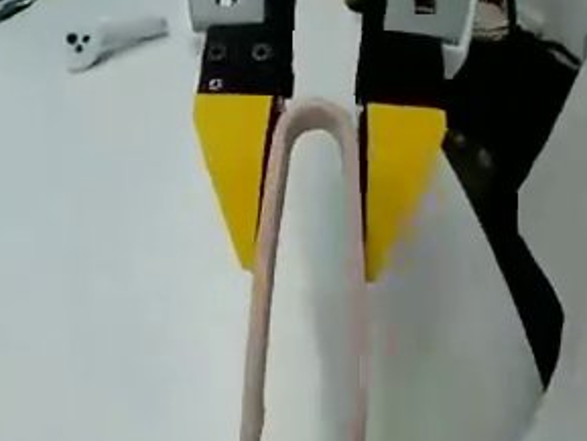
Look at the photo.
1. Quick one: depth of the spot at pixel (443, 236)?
23.7 cm
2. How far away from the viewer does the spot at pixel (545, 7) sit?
183.3 cm
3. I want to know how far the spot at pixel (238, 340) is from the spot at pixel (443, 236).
12.9 cm
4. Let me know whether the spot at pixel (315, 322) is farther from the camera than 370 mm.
no
